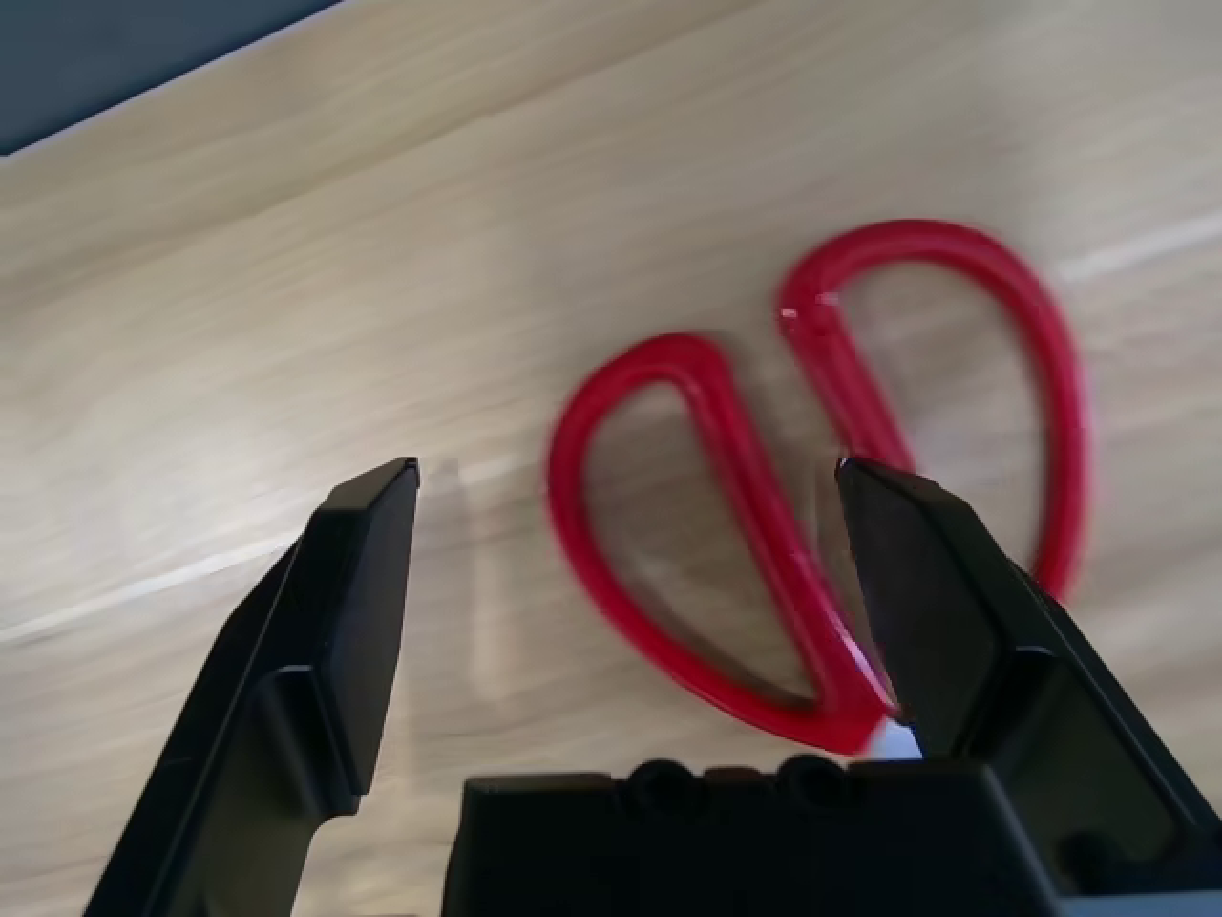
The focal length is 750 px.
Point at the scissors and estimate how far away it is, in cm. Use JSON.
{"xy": [837, 725], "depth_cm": 14.0}
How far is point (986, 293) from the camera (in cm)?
13.5
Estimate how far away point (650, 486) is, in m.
0.149
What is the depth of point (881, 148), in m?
0.136
